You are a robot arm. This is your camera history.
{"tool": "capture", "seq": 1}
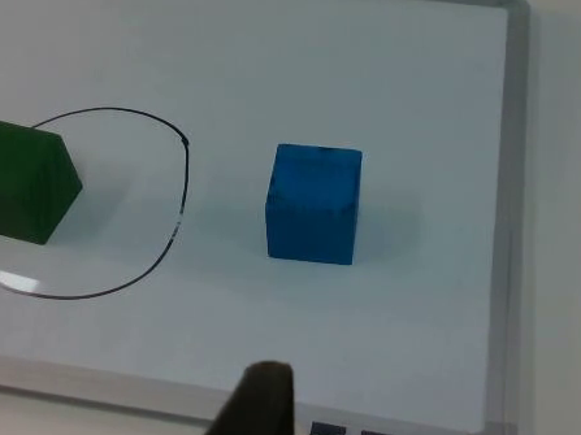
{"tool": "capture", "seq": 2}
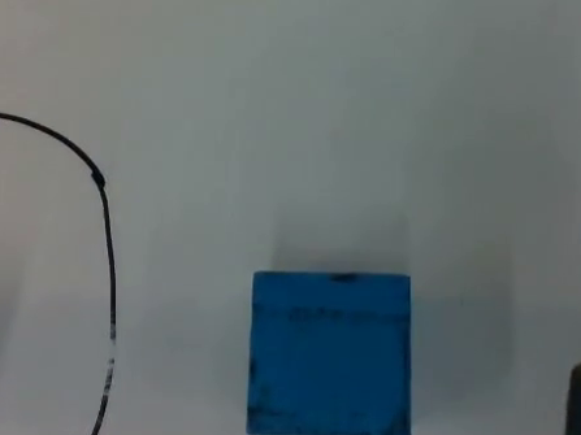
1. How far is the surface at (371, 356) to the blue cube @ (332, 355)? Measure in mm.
12
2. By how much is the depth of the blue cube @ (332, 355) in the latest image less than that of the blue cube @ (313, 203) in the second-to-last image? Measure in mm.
188
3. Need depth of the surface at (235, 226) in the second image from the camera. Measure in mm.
315
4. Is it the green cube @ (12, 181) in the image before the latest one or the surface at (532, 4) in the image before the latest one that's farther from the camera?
surface at (532, 4) in the image before the latest one
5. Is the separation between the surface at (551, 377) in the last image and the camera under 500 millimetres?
yes
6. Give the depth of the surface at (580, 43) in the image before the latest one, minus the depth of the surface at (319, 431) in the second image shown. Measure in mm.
358
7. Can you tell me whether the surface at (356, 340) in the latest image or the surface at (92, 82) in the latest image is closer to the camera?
surface at (356, 340) in the latest image
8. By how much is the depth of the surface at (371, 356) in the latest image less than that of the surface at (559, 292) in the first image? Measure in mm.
211
